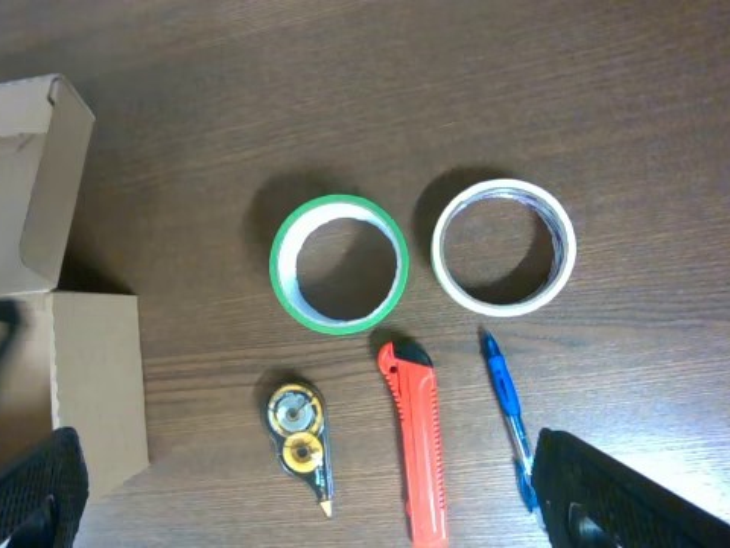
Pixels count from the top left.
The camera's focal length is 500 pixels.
Which way does the white tape roll near (511,189) travel if it's shoved inward, toward the photo's middle, left or right?
a: left
b: right
Answer:
a
After rotating the picture a whole turn, is the white tape roll near (511,189) on the left or right of the green tape roll near (339,206)?
a: right
b: left
Answer:
a
